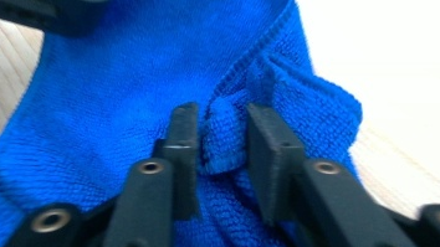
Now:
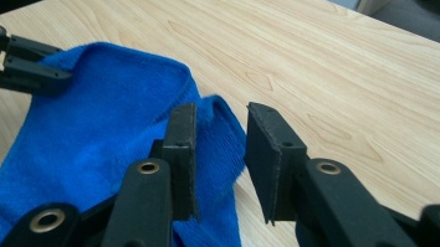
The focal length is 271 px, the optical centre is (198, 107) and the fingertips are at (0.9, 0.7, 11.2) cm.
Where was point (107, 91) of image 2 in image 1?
[159, 18]
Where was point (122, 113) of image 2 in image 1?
[179, 52]
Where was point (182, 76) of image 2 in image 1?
out of view
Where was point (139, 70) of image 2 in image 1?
out of view
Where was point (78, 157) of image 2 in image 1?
[118, 114]
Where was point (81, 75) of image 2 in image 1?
out of view
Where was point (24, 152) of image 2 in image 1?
[40, 104]
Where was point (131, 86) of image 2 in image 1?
[194, 11]
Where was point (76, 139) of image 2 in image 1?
[113, 88]
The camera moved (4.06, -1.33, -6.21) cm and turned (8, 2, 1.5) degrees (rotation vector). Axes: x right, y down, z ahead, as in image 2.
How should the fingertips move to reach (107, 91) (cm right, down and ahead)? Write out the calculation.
Same point in image 1: (159, 18)
Lens distortion: small
Without the rotation = (159, 18) rotated by (-8, -2, -1.5) degrees = (149, 59)
Shift in x = 149 − 107 = 42 px
Pixels from centre = 149 − 198 = -49 px
Depth = (focal length × move right − pixels from centre × move ahead) / shift = (271 × 4.06 − (-49) × (-6.21)) / 42 = (1100.26 − 304.29) / 42 = 795.97 / 42 = 19.0 cm
Right of the camera = (x − centre x) × depth / focal length = (107 − 198) × 19.0 / 271 = -6.4 cm
Down from the camera = (y − centre y) × depth / focal length = (91 − 107) × 19.0 / 271 = -1.1 cm
From the fingertips = (right, down, depth) − fingertips = (-6.4, -1.1, 19.0) − (0.9, 0.7, 11.2) = (-7.3, -1.8, 7.8) cm
Between the fingers? no
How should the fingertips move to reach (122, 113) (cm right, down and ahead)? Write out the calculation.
Same point in image 1: (179, 52)
Lens distortion: small
Without the rotation = (179, 52) rotated by (-8, -2, -1.5) degrees = (169, 91)
Shift in x = 169 − 122 = 47 px
Pixels from centre = 169 − 198 = -29 px
Depth = (focal length × move right − pixels from centre × move ahead) / shift = (271 × 4.06 − (-29) × (-6.21)) / 47 = (1100.26 − 180.09) / 47 = 920.17 / 47 = 19.6 cm
Right of the camera = (x − centre x) × depth / focal length = (122 − 198) × 19.6 / 271 = -5.5 cm
Down from the camera = (y − centre y) × depth / focal length = (113 − 107) × 19.6 / 271 = 0.4 cm
From the fingertips = (right, down, depth) − fingertips = (-5.5, 0.4, 19.6) − (0.9, 0.7, 11.2) = (-6.4, -0.3, 8.4) cm
Between the fingers? no
